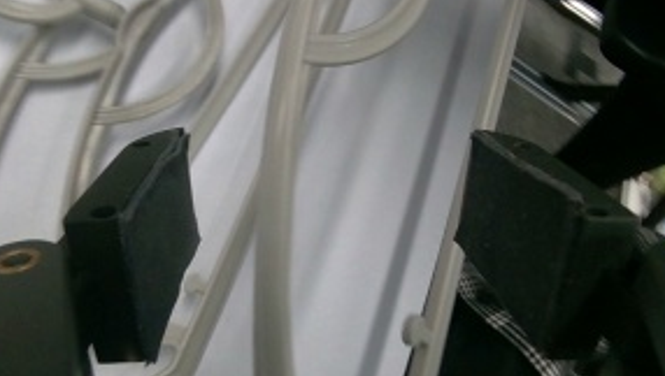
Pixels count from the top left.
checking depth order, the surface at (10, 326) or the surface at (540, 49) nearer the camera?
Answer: the surface at (10, 326)
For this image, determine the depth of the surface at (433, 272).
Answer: approx. 31.2 centimeters
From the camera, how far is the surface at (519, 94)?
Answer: approx. 141.8 centimeters
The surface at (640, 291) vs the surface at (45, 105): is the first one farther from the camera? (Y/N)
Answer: N
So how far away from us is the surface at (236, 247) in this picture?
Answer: approx. 26.2 centimeters
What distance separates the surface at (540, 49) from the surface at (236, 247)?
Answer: approx. 153.0 centimeters
